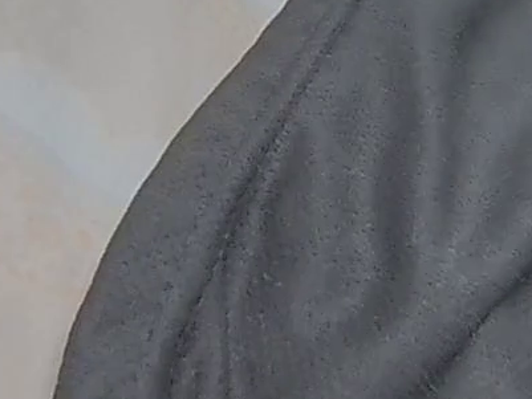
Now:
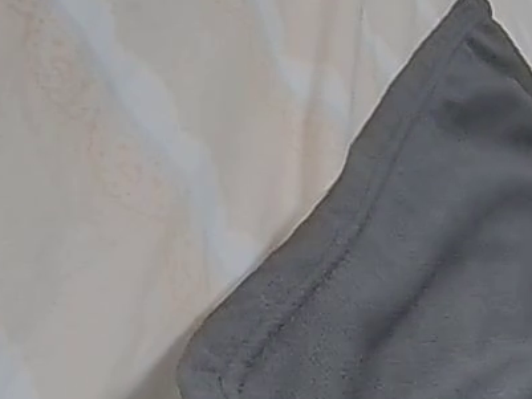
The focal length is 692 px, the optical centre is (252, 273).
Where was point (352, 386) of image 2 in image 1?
[438, 84]
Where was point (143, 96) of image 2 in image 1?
out of view
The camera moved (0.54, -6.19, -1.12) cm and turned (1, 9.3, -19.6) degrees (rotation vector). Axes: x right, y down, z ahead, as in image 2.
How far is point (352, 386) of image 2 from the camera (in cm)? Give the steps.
Same point in image 1: (438, 84)
Lens distortion: too large to triangulate
Depth ≈ 18.7 cm
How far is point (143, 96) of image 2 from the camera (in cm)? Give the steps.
Same point in image 1: out of view, so can't triangulate
Depth ≈ 17.0 cm
